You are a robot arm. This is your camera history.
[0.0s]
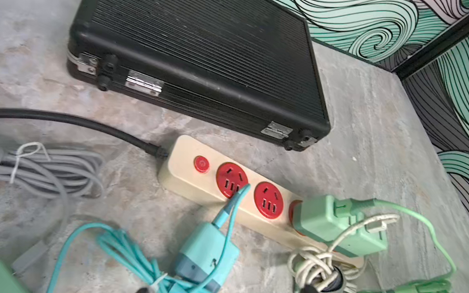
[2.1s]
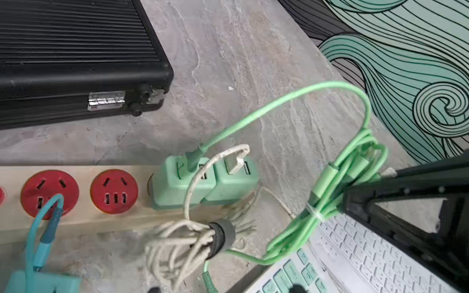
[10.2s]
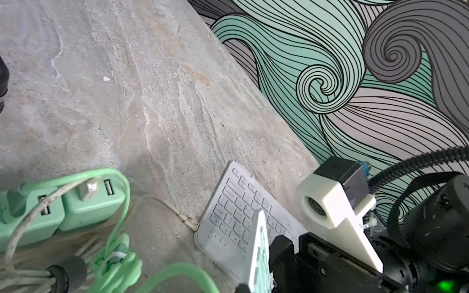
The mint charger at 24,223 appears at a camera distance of 13.7 cm.
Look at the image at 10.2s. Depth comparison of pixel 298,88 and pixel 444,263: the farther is pixel 298,88.
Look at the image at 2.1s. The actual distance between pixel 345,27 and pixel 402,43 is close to 12.4 cm.
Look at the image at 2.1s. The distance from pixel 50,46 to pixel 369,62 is 62.1 cm.
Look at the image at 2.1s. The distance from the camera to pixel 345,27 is 63.3 cm.
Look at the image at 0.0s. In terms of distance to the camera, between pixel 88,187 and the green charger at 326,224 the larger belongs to the green charger at 326,224.
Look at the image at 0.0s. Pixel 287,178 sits 35.5 cm from the camera.
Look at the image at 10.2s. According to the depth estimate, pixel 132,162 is 31.6 cm from the camera.
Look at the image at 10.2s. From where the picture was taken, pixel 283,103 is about 67.6 cm away.
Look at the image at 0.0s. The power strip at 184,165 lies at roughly 25.2 cm from the camera.
